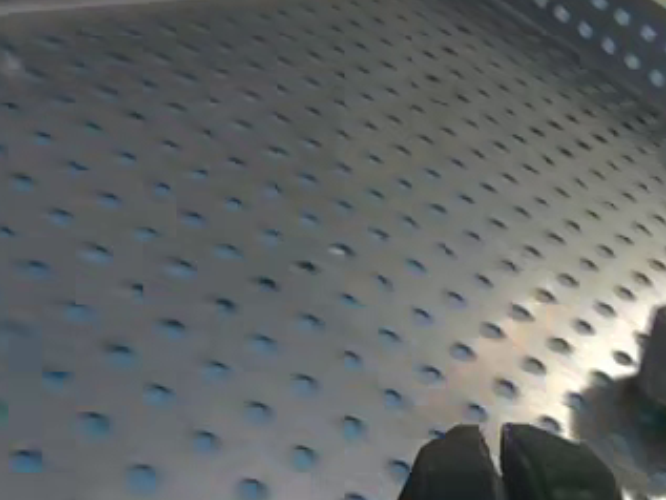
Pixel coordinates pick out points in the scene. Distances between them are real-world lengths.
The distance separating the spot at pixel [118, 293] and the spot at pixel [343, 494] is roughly 7.2 cm.
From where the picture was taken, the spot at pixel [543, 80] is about 37.0 cm away.
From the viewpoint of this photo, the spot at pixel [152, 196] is 23.0 cm away.
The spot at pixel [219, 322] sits 19.9 cm from the camera.
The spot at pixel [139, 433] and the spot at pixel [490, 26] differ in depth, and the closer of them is the spot at pixel [139, 433].
